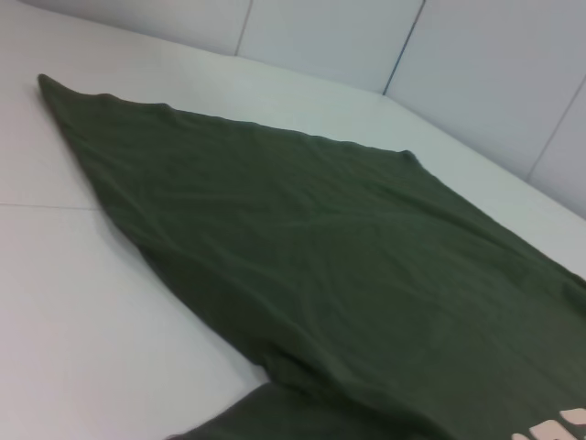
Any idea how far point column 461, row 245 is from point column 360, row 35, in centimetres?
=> About 70.8 centimetres apart.
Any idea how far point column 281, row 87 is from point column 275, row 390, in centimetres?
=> About 72.6 centimetres apart.
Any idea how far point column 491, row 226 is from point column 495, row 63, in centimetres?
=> About 52.9 centimetres apart.
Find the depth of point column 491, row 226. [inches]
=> 26.4 inches from the camera.
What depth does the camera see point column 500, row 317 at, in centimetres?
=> Depth: 46.2 centimetres.
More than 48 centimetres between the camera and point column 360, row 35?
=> Yes.
